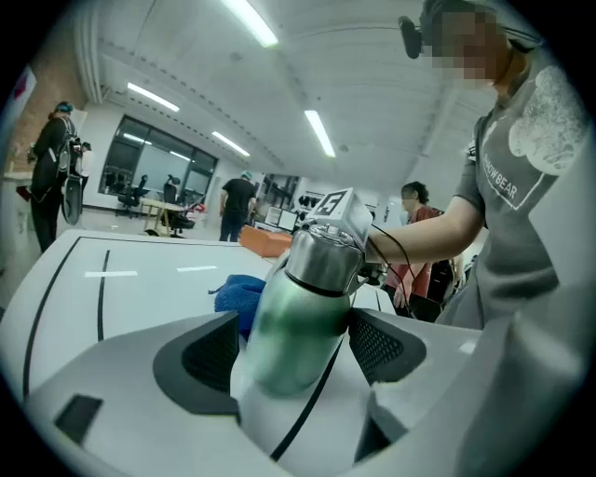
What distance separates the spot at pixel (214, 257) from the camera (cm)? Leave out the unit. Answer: 33.8
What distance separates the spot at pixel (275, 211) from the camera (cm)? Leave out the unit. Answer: 320.6
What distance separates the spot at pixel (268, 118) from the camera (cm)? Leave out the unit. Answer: 230.4
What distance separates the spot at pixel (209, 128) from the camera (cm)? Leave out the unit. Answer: 282.7
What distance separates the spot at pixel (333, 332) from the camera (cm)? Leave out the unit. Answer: 8.1
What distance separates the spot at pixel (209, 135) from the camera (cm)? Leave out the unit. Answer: 323.6
